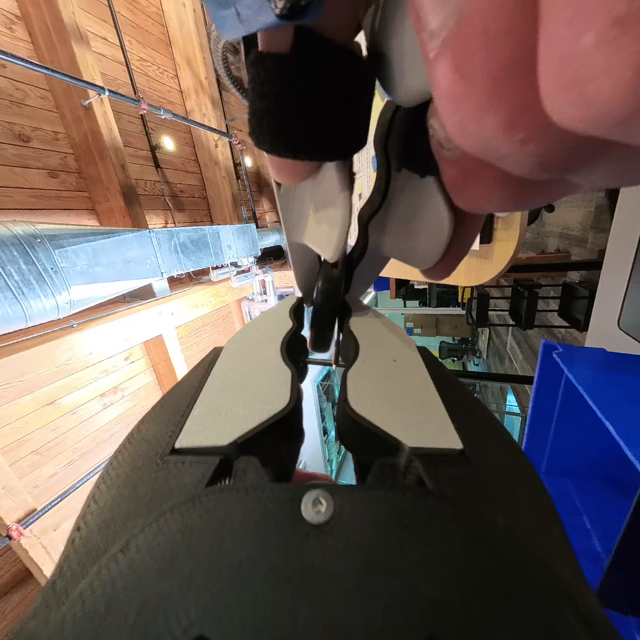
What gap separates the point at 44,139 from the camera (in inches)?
72.66

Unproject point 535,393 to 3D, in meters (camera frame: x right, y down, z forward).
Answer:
(0.266, 0.091, 0.331)

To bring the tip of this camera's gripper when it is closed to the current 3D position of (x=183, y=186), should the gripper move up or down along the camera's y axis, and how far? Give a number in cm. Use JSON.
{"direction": "up", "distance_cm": 142.1}

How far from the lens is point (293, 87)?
68 mm

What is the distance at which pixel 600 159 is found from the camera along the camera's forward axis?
4.4 centimetres

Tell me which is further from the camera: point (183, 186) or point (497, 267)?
point (183, 186)

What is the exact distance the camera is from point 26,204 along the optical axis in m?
1.778

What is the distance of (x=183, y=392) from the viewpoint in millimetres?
76

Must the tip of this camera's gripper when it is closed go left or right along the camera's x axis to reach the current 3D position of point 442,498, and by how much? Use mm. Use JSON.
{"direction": "right", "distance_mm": 22}

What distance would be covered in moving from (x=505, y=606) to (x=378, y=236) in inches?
4.41

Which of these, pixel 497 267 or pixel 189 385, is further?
pixel 497 267

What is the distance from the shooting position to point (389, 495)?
0.165ft

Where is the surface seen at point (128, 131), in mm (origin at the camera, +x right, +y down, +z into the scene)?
(-1679, -1653, 2350)

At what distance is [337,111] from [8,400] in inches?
82.01

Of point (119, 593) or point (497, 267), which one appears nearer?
point (119, 593)

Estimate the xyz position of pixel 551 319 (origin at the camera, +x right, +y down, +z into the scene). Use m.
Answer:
(2.063, -0.007, 2.397)

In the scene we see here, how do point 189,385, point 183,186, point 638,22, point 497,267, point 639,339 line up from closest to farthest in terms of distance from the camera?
1. point 638,22
2. point 189,385
3. point 497,267
4. point 639,339
5. point 183,186

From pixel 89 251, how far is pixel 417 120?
71.03 inches

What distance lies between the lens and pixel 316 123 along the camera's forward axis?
0.073m

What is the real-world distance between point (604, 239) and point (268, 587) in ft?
8.059

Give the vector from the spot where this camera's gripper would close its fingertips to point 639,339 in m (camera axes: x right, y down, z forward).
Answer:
(0.365, 0.033, 0.165)

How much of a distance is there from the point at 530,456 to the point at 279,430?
44.6 centimetres

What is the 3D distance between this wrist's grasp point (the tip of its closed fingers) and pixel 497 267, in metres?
0.182

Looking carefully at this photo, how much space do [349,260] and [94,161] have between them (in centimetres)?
269.9

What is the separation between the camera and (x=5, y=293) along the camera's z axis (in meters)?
1.111

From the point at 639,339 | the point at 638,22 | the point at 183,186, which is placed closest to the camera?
the point at 638,22

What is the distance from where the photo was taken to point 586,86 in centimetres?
3.4
